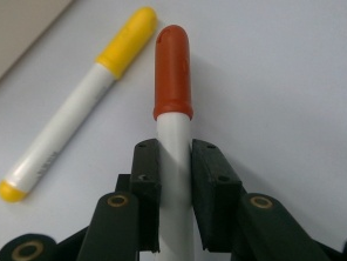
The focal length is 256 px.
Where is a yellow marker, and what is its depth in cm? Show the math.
Position in the image: (76, 108)
Edge pixels: (68, 97), (89, 113)
Size in pixels = √((89 - 68)² + (113 - 97)²) = 26 px
Physical size ≈ 1.4 cm
Distance = focal length · physical size / size in pixels = 256 · 1.4 / 26 = 13.8 cm
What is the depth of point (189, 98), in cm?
10.5
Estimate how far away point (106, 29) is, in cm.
16.8
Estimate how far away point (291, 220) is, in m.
0.060
